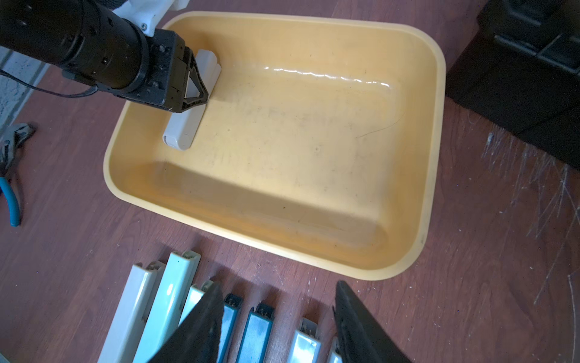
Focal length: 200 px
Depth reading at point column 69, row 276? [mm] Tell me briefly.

Approximately 290 mm.

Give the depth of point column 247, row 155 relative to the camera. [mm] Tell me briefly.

I'd estimate 287 mm.

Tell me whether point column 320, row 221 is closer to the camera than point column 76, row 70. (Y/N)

N

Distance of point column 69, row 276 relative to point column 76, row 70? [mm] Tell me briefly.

About 285 mm, straight-line.

